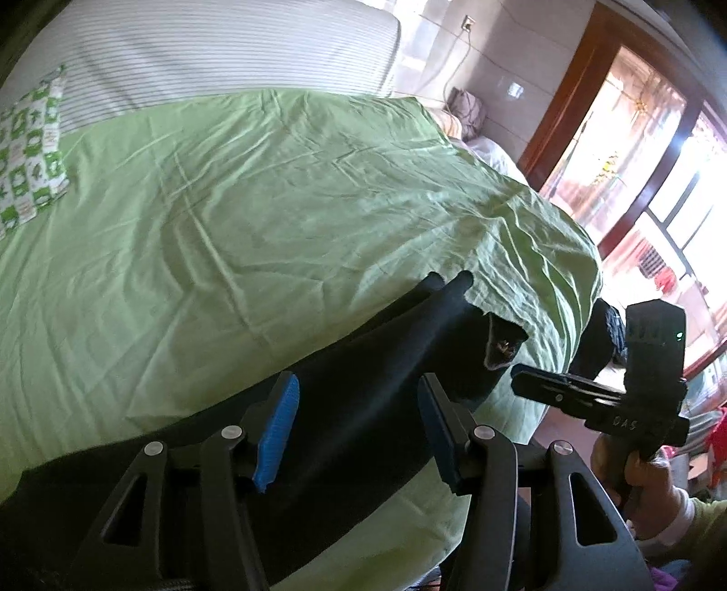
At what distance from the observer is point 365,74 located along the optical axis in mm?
569

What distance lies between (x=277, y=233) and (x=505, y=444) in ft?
0.863

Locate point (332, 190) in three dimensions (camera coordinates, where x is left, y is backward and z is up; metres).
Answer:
(0.031, -0.329, 0.141)

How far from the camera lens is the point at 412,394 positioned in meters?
0.193

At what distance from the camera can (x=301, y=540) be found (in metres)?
0.124

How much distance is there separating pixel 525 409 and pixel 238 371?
253mm

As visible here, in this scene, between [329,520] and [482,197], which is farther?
[482,197]

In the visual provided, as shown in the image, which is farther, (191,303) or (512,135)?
(512,135)

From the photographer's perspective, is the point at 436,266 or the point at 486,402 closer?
the point at 486,402

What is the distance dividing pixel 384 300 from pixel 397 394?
0.291 ft

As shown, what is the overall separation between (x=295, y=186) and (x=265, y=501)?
0.324m

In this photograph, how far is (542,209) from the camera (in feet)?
1.449

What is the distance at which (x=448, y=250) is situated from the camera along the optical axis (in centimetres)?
31.0

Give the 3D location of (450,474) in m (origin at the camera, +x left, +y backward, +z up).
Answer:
(-0.026, -0.066, -0.049)

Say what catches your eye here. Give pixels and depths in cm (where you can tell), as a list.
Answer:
- striped white bolster [218, 50]
- green bed sheet [255, 218]: 27.5 cm
- wooden-framed window [636, 159]

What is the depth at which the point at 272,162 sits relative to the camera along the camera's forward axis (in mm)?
338

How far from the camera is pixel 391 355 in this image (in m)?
0.191

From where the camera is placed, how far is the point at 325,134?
0.416 m
